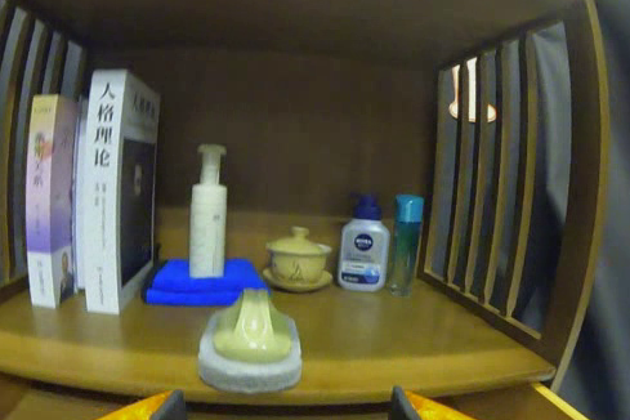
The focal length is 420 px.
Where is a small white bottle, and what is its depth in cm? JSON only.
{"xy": [363, 248], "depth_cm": 52.8}
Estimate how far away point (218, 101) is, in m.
0.573
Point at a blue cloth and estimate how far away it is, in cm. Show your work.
Pixel: (201, 291)
Edge pixels: (151, 282), (264, 282)
Apparent size = 264 - 151 = 113 px
Actual size: about 12.6 cm
Distance = focal length * actual size / apparent size = 420 * 12.6 / 113 = 46.8 cm
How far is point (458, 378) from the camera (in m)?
0.296
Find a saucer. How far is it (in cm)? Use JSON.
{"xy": [299, 287], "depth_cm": 50.3}
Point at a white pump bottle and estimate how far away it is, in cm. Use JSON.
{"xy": [208, 211], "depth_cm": 49.1}
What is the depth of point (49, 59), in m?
0.428
